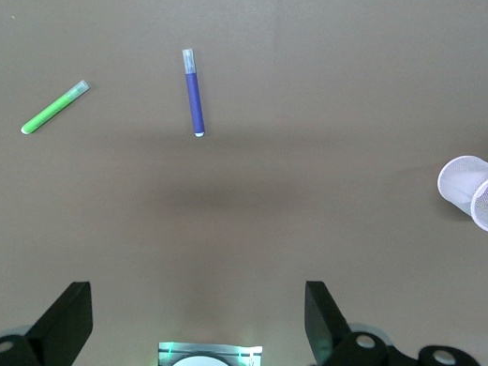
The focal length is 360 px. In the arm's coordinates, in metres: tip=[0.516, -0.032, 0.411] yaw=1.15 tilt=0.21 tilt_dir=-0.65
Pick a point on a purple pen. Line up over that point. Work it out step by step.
Purple pen: pixel (188, 56)
Spot straight below the gripper: (228, 114)
Error right in the image ≈ -0.057 m
Error up in the image ≈ 0.086 m
Image right, in the arm's axes = (cos(yaw), sin(yaw)) = (cos(1.15), sin(1.15)) = (0.408, 0.913)
Image up, in the arm's axes = (-sin(yaw), cos(yaw)) = (-0.913, 0.408)
Move = error right * image right + error up * image up = -0.057 * (0.408, 0.913) + 0.086 * (-0.913, 0.408) = (-0.102, -0.017) m
Goal = tip + move = (0.516, -0.032) + (-0.102, -0.017) = (0.414, -0.049) m
Distance to move = sqrt((-0.102)^2 + (-0.017)^2) = 0.103 m
Already lined up (within 0.02 m)? 0.103 >= 0.02, so no
